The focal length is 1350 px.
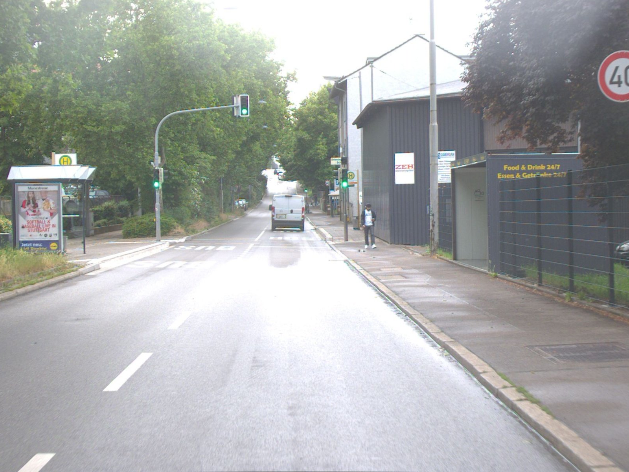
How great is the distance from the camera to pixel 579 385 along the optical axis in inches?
434

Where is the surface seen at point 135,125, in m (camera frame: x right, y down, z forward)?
(-8.52, -5.20, 63.77)

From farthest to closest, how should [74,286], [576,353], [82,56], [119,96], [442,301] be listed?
[119,96], [82,56], [74,286], [442,301], [576,353]

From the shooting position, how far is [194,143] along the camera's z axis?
75.1 meters

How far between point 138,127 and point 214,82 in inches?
200

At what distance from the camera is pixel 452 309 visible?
19387 mm

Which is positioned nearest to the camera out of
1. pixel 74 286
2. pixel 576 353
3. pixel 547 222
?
pixel 576 353

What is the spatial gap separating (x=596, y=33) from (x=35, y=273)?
581 inches

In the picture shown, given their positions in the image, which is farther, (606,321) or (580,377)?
(606,321)

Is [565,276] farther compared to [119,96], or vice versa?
[119,96]

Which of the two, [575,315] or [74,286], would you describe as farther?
[74,286]

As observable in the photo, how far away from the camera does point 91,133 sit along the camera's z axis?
2568 inches

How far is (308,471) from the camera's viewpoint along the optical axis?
8.13 meters

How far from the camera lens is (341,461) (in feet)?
27.4

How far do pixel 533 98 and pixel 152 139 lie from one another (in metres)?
47.3

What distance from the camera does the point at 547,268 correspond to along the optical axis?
25860mm

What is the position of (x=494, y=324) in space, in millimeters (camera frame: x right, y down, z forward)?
(2285, 1113, 17125)

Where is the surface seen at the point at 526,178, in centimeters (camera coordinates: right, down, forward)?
(398, -107, 2527)

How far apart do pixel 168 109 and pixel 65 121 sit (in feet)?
18.3

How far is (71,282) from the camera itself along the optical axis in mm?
28116

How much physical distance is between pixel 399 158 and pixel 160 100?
1617 cm

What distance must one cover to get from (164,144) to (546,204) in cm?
4581

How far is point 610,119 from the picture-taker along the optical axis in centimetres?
1851
